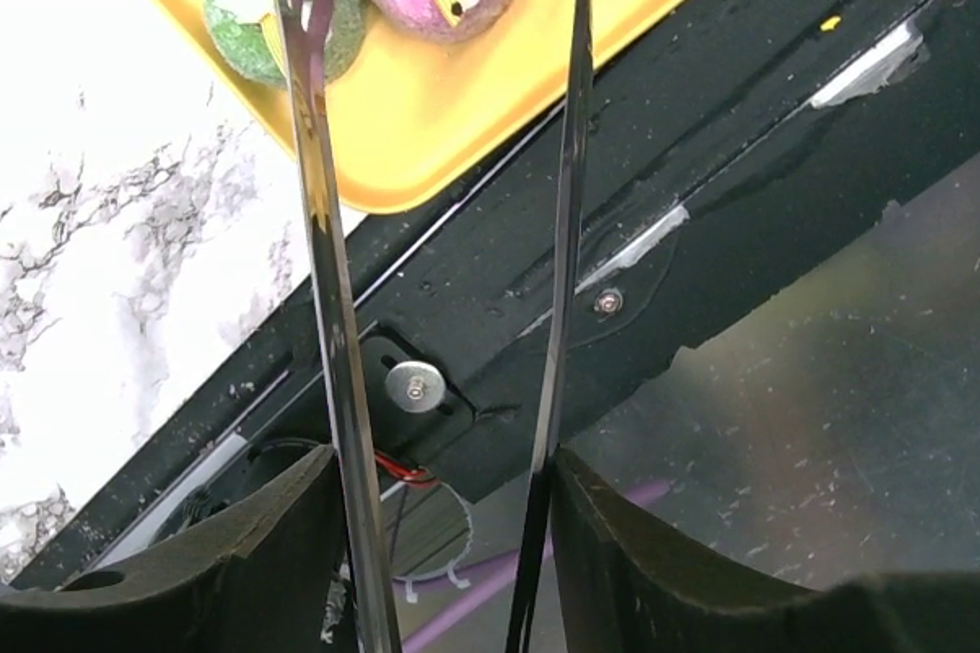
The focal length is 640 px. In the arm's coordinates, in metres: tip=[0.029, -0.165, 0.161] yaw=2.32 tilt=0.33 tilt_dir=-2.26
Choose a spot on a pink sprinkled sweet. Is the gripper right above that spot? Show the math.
Pink sprinkled sweet: pixel (409, 5)
Going straight down, the gripper lands at: (474, 237)
Offset right in the image ≈ -0.020 m
Offset up in the image ≈ 0.090 m
Image right, in the arm's axes = (cos(yaw), sin(yaw)) = (cos(2.32), sin(2.32)) = (-0.681, 0.732)
Image up, in the arm's axes = (-sin(yaw), cos(yaw)) = (-0.732, -0.681)
Move = offset right · image right + offset up · image up = -0.020 · (-0.681, 0.732) + 0.090 · (-0.732, -0.681) = (-0.052, -0.076) m
Target = tip + move = (0.029, -0.165) + (-0.052, -0.076) = (-0.023, -0.241) m
Distance to move = √((-0.052)² + (-0.076)²) = 0.092 m
Lined up (within 0.02 m)? 0.092 ≥ 0.02, so no
